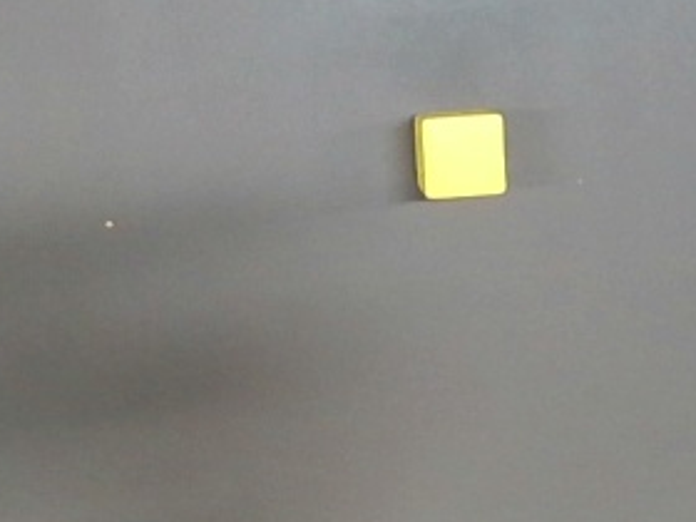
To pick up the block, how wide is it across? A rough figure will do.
around 56mm
